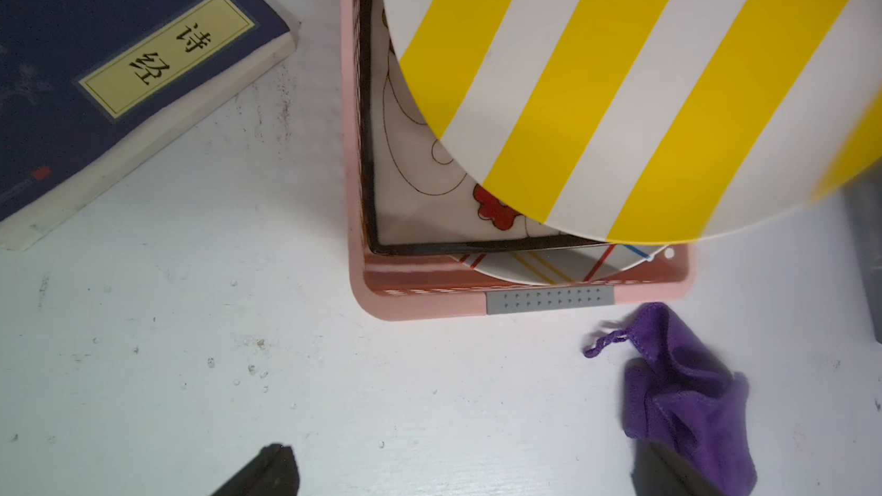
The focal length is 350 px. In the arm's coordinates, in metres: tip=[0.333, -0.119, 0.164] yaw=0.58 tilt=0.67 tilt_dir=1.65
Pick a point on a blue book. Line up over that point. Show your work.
Blue book: at (78, 84)
Where the gripper would land: (386, 362)
Offset right in the picture ≈ -0.168 m
Offset up in the picture ≈ 0.148 m
Picture right, in the arm's axes = (cos(yaw), sin(yaw)) = (cos(0.58), sin(0.58)) = (0.836, 0.548)
Picture up, in the arm's axes = (-sin(yaw), cos(yaw)) = (-0.548, 0.836)
Move = offset right * picture right + offset up * picture up = -0.168 * (0.836, 0.548) + 0.148 * (-0.548, 0.836) = (-0.222, 0.032) m
New position = tip + move = (0.333, -0.119) + (-0.222, 0.032) = (0.111, -0.087) m
Length of the move = sqrt((-0.222)^2 + 0.032^2) = 0.224 m
Already lined up (within 0.02 m)? 0.224 >= 0.02, so no
